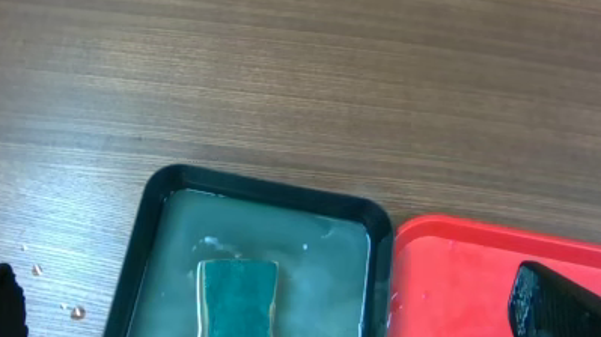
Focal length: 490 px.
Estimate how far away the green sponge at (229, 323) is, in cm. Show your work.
Real size ≈ 4.9 cm
Endpoints: (201, 323), (271, 323)
Apparent size = 271 − 201 = 70 px
Depth = focal length × real size / apparent size = 490 × 4.9 / 70 = 34.3 cm
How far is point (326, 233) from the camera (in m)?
0.392
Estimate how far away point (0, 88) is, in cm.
44.3
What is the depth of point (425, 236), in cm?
39.3
